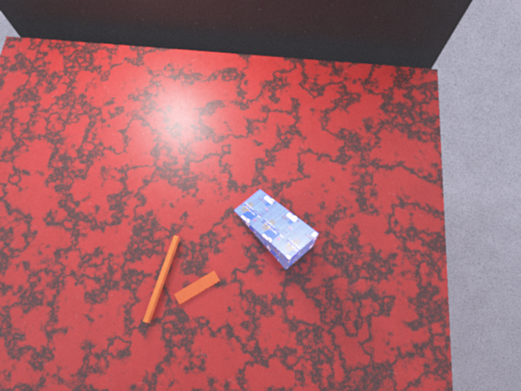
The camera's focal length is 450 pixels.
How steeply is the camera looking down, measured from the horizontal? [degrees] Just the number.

71

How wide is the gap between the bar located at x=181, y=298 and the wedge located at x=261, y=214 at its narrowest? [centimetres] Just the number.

12

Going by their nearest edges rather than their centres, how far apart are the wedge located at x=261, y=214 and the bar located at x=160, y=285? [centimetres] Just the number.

14

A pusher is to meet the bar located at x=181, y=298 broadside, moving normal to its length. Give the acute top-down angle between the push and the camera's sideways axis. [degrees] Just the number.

58

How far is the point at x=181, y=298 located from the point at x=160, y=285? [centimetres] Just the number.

5

